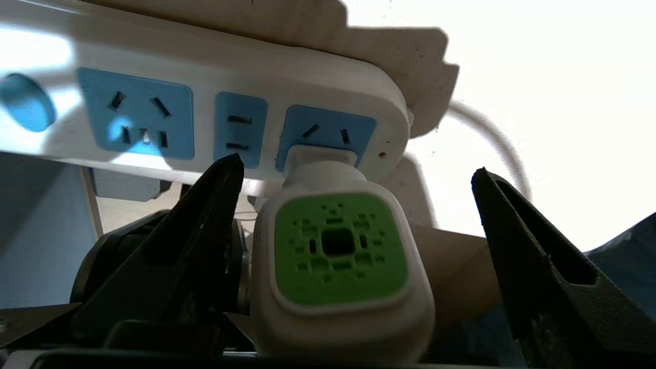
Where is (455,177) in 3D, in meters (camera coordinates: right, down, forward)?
(0.075, -0.006, 0.196)

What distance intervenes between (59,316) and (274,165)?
292 mm

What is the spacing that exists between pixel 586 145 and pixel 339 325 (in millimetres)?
191

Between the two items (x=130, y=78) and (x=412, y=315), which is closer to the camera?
(x=412, y=315)

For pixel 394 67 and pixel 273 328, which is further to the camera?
pixel 394 67

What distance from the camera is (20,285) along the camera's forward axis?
865 mm

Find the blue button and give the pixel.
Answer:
(25, 102)

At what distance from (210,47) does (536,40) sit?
0.429ft

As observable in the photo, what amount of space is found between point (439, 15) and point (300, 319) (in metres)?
0.12

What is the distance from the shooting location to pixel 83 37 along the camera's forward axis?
3.76 inches

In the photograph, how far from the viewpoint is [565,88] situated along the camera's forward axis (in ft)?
0.51

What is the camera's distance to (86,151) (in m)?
0.12

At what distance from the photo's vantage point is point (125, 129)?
115mm

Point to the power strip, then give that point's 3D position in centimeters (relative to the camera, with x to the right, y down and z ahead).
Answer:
(205, 97), at (-4.0, -2.9, 10.7)

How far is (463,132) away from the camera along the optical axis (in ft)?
0.56

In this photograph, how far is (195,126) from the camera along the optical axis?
115 mm

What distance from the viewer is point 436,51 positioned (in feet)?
0.45

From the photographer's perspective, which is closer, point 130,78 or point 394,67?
point 130,78

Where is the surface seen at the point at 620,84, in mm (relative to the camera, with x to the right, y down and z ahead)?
(141, -50, 157)
